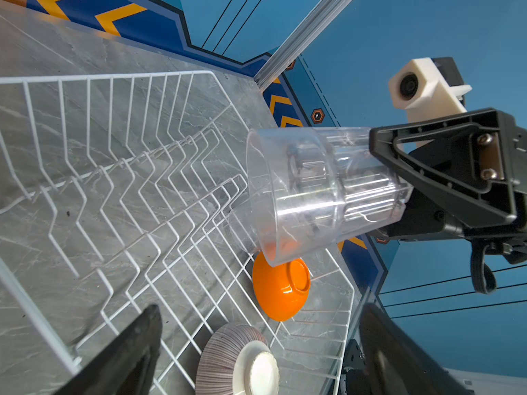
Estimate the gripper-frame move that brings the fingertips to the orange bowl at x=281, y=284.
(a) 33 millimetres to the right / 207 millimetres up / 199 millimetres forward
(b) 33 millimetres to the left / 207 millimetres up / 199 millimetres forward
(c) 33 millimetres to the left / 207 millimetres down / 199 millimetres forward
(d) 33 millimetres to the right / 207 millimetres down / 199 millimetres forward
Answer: (d) 33 millimetres to the right / 207 millimetres down / 199 millimetres forward
